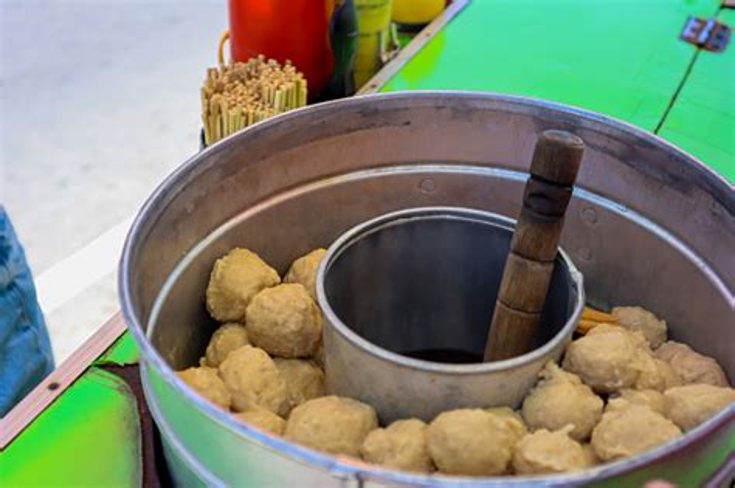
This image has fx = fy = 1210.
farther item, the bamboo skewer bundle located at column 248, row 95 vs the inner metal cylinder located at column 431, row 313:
The bamboo skewer bundle
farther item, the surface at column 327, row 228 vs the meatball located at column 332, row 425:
The surface at column 327, row 228
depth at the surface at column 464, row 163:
0.690 m
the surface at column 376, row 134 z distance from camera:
0.668 m
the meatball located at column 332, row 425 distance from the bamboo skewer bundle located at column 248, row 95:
0.297 m
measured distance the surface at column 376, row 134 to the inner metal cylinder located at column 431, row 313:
0.104 m
